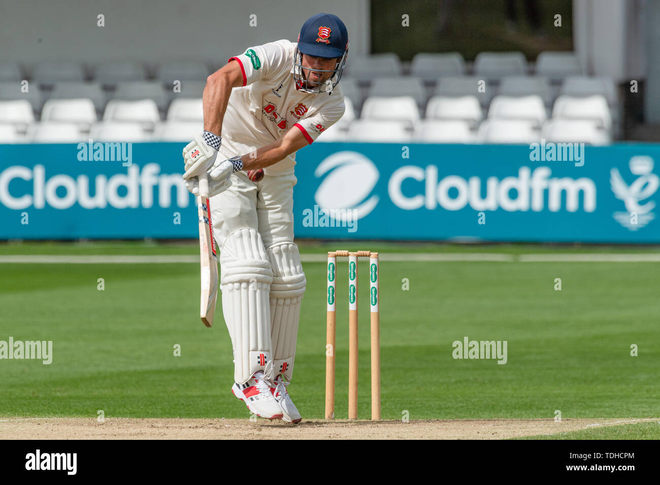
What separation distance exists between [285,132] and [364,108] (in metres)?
11.6

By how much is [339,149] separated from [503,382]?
7.19 meters

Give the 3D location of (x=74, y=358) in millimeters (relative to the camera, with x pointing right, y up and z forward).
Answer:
(-2143, -979, 7945)

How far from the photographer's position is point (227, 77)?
483 centimetres

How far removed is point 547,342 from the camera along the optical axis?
8672 mm

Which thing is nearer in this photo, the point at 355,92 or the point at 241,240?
the point at 241,240

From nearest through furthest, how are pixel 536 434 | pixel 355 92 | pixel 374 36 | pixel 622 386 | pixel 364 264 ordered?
pixel 536 434, pixel 622 386, pixel 364 264, pixel 355 92, pixel 374 36

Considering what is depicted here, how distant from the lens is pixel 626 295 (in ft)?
36.1

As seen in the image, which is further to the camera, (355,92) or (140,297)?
(355,92)

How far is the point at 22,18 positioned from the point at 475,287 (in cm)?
1309

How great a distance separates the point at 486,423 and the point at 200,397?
219 cm

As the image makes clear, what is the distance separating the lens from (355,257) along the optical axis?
18.2 feet

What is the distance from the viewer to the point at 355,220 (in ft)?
46.0

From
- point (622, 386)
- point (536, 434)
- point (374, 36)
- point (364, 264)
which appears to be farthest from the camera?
point (374, 36)

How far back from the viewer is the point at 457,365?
7.89 meters

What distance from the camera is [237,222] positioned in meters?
5.14

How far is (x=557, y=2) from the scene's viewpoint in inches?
930

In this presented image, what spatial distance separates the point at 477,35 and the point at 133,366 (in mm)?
17917

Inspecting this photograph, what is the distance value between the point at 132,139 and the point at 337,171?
4115 mm

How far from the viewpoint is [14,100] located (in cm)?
1744

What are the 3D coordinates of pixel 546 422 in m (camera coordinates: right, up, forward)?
(1.26, -1.05, 5.53)

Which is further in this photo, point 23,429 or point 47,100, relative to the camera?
point 47,100

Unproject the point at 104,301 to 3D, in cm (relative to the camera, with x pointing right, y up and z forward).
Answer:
(-253, -66, 1059)
